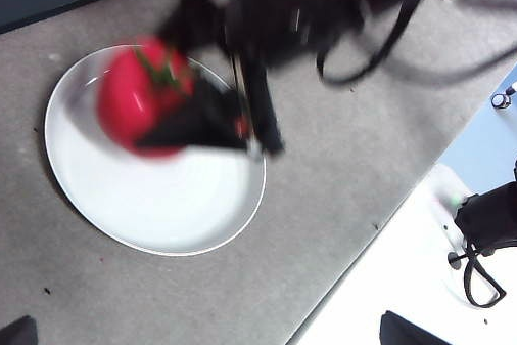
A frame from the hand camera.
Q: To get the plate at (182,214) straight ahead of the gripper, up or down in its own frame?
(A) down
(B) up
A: A
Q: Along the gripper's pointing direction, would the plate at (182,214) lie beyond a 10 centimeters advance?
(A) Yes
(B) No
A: A
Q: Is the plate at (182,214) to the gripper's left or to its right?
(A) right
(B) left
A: B
